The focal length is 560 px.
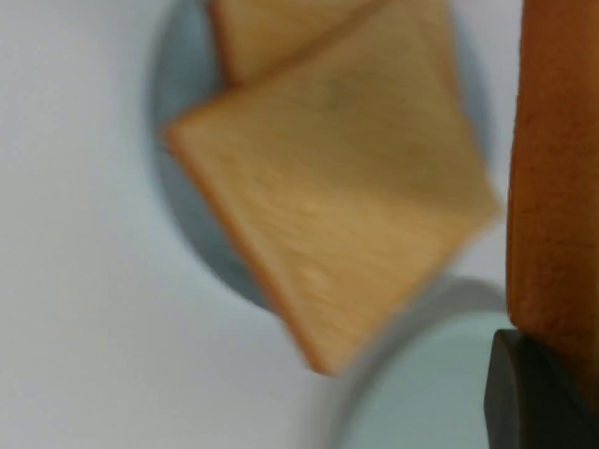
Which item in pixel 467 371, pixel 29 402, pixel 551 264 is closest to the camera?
pixel 551 264

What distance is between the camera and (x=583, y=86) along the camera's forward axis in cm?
8.3

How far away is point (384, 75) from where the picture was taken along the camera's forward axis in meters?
0.231

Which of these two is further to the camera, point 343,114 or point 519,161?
point 343,114

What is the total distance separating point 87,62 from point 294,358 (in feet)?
0.474

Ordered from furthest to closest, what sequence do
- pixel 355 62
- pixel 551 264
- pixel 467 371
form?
1. pixel 467 371
2. pixel 355 62
3. pixel 551 264

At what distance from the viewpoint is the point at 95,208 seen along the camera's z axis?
8.36 inches

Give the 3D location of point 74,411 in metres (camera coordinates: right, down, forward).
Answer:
(-0.079, 0.066, 0.206)

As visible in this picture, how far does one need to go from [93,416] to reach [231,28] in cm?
14.8

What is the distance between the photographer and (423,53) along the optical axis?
0.799 feet

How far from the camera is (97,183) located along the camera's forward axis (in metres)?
0.213

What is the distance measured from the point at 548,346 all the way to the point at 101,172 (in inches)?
6.75

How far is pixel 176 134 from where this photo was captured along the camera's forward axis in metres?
0.183

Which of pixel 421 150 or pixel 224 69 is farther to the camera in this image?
pixel 421 150

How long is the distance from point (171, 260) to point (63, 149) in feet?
0.182

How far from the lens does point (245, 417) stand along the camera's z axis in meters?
0.237

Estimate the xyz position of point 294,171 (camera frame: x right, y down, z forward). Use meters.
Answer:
(-0.002, -0.019, 0.203)

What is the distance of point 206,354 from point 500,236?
0.592ft

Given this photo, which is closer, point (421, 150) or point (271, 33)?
point (271, 33)

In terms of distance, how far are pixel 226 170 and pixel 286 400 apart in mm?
112

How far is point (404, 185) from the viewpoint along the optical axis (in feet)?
0.751

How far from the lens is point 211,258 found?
22.6 cm

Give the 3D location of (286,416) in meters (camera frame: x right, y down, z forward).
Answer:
(-0.006, 0.084, 0.245)
